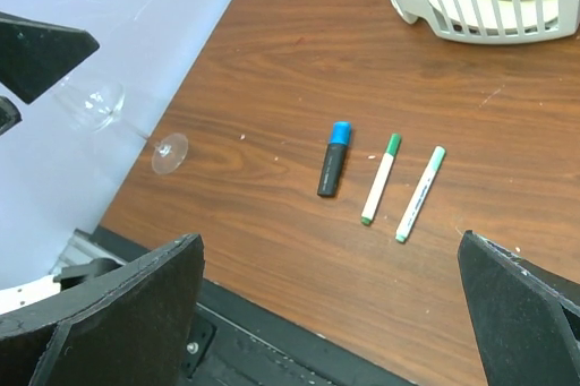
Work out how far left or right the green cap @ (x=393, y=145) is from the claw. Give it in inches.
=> Right: 3.0 in.
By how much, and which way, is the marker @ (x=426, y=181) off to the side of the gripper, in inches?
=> Right: 4.3 in.
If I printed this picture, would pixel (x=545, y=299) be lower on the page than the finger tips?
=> Yes.
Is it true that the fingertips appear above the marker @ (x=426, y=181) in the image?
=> No.
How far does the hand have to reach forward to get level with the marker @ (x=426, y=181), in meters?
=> 0.261 m.
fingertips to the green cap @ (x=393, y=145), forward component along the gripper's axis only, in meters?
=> 0.321 m.
